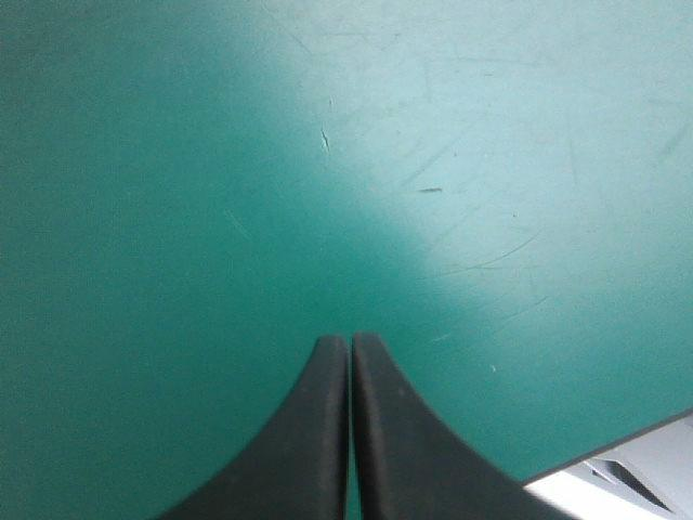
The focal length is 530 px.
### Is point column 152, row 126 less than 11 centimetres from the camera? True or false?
false

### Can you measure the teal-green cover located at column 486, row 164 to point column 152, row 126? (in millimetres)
144 millimetres

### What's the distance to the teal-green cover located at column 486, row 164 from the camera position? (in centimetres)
22.2 centimetres

